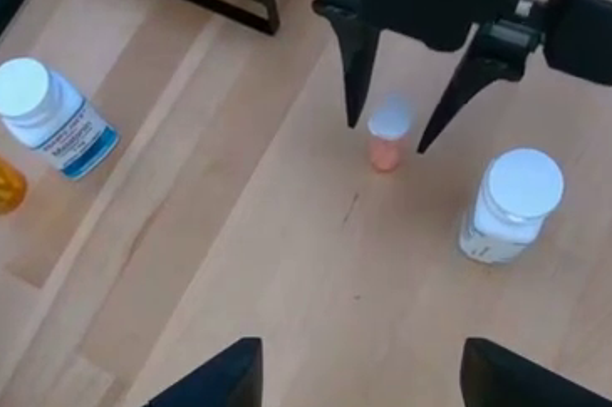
To center the small pinkish bottle seen at column 391, row 119 on the gripper's axis, what sideways and vertical motion is required in m?
0.037 m to the right, then 0.033 m up.
Test item: indicate whether the small white cap seen at column 525, row 180 is located left or right of the gripper.
Right.
Could you work out how far sideways the hand has to go to line up with the white-capped bottle seen at column 51, row 119 in m?
0.173 m to the left.
Give the up/down error between the gripper's forward axis and the white-capped bottle seen at column 51, row 119, measured in the wrist camera view. [m]
0.033 m up.
How much approach distance remains between the fingertips and the white-capped bottle seen at column 51, row 119 in m?
0.251 m.
What's the approach-axis offset to the small white cap seen at column 525, row 180 from the fingertips in m?
0.190 m.
